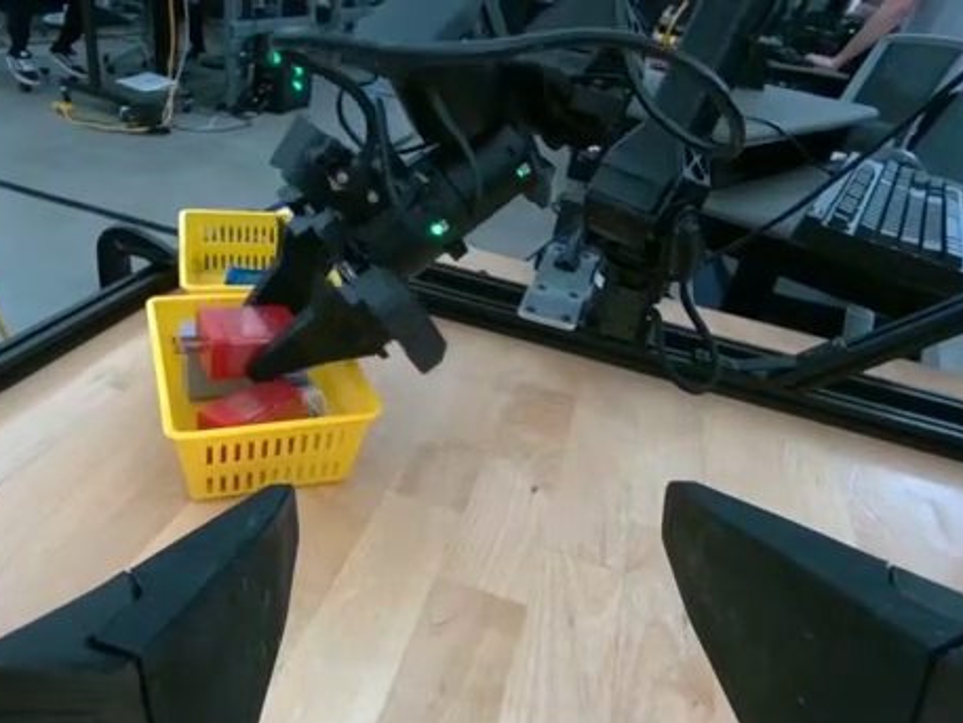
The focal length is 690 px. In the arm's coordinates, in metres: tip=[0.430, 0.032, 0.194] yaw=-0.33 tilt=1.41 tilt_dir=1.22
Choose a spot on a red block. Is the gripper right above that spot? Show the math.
Red block: at (237, 329)
Going straight down, the gripper lands: below the picture
Offset right in the picture ≈ -0.097 m
Offset up in the picture ≈ 0.272 m
Picture right, in the arm's axes = (cos(yaw), sin(yaw)) = (cos(-0.33), sin(-0.33)) = (0.946, -0.324)
Picture up, in the arm's axes = (-sin(yaw), cos(yaw)) = (0.324, 0.946)
Move = offset right · picture right + offset up · picture up = -0.097 · (0.946, -0.324) + 0.272 · (0.324, 0.946) = (-0.004, 0.289) m
New position = tip + move = (0.430, 0.032) + (-0.004, 0.289) = (0.426, 0.321) m
Distance to move = √((-0.004)² + 0.289²) = 0.289 m
Lined up (within 0.02 m)? 0.289 ≥ 0.02, so no
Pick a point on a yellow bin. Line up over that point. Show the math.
Yellow bin: at (237, 460)
Going straight down, the gripper lands: below the picture
Offset right in the picture ≈ -0.081 m
Offset up in the picture ≈ 0.207 m
Picture right, in the arm's axes = (cos(yaw), sin(yaw)) = (cos(-0.33), sin(-0.33)) = (0.946, -0.324)
Picture up, in the arm's axes = (-sin(yaw), cos(yaw)) = (0.324, 0.946)
Move = offset right · picture right + offset up · picture up = -0.081 · (0.946, -0.324) + 0.207 · (0.324, 0.946) = (-0.010, 0.222) m
New position = tip + move = (0.430, 0.032) + (-0.010, 0.222) = (0.420, 0.254) m
Distance to move = √((-0.010)² + 0.222²) = 0.222 m
Lined up to begin with (within 0.02 m)? 0.222 ≥ 0.02, so no
